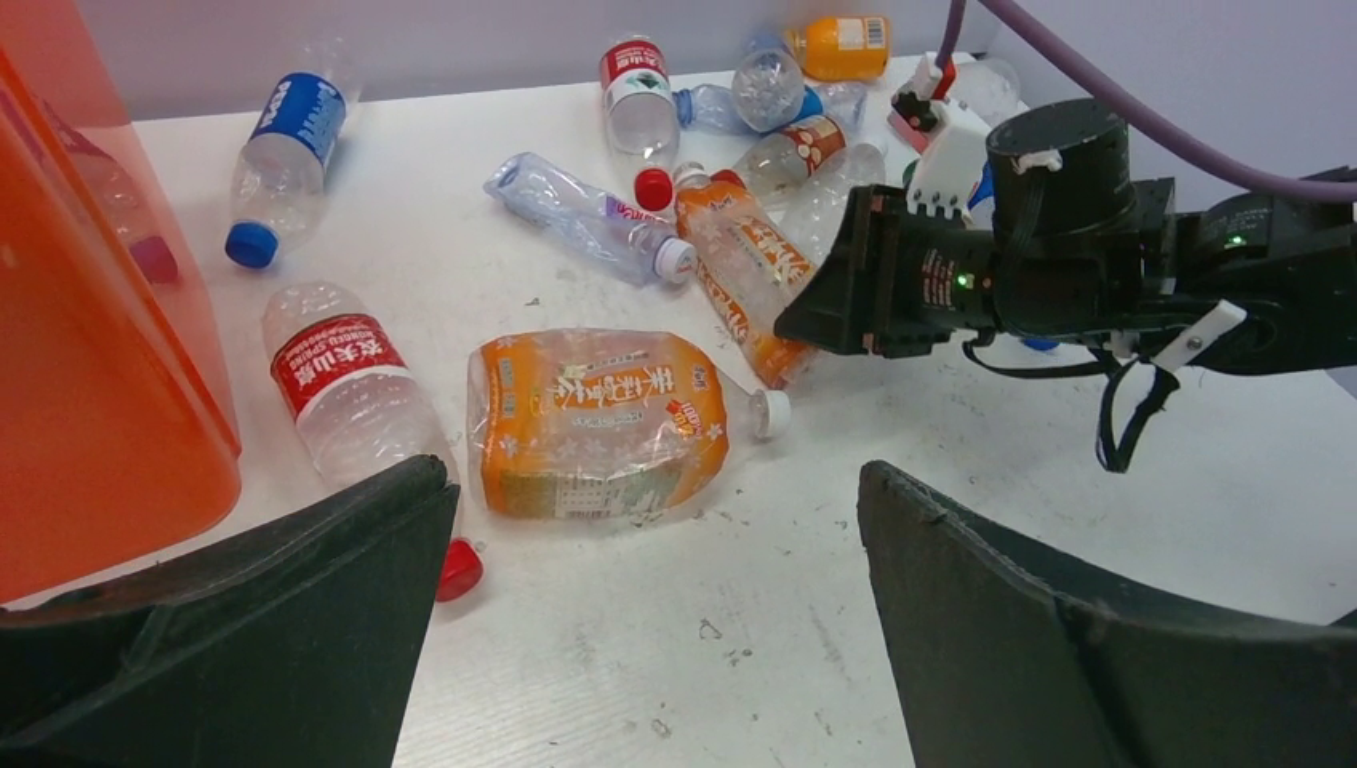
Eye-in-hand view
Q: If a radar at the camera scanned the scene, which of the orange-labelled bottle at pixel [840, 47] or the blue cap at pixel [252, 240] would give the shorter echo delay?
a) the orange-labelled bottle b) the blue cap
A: b
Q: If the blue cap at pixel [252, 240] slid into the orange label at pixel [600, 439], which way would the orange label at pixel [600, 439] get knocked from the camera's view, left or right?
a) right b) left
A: a
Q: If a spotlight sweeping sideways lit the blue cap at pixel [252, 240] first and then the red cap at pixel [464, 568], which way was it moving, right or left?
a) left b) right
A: b
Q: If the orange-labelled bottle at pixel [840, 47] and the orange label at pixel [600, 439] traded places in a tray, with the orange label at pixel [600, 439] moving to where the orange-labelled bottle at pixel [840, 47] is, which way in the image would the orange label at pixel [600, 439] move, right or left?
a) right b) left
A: a
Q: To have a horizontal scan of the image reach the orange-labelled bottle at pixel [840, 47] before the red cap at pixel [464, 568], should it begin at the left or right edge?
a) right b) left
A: a
